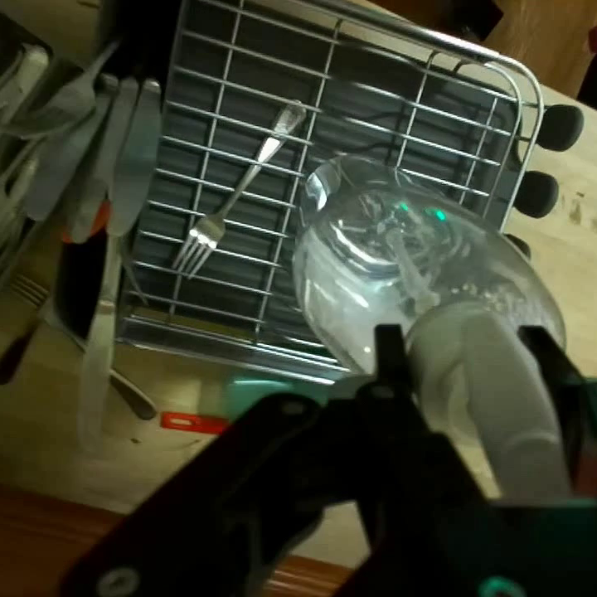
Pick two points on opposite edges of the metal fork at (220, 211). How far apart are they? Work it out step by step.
Physical size ~ 19.3 cm
Opposite edges: (179, 273), (296, 101)
Size in pixels = sqrt((296 - 179)**2 + (273 - 101)**2) = 208 px
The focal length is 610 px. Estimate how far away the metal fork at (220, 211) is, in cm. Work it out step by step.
Depth = focal length * physical size / size in pixels = 610 * 19.3 / 208 = 56.6 cm
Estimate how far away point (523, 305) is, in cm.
19.2
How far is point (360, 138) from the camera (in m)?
0.574
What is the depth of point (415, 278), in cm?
19.7
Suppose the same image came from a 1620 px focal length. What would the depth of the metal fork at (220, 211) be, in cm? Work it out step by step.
Depth = focal length * physical size / size in pixels = 1620 * 19.3 / 208 = 150.3 cm
